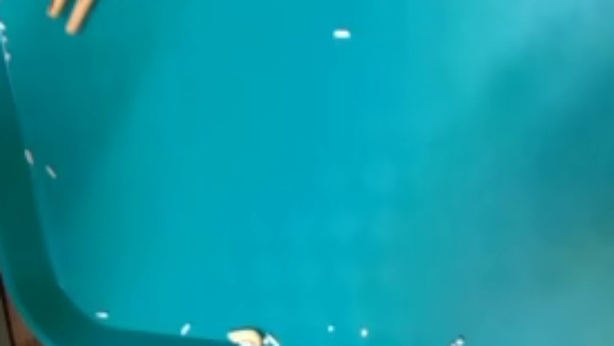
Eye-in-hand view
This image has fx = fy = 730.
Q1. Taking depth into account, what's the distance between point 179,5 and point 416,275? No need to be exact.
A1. 127 millimetres

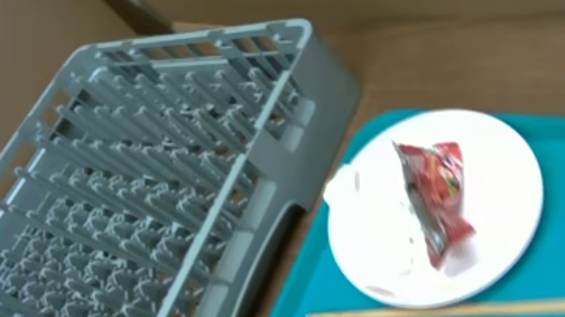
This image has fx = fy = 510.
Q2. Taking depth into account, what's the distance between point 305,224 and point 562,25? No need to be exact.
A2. 314 millimetres

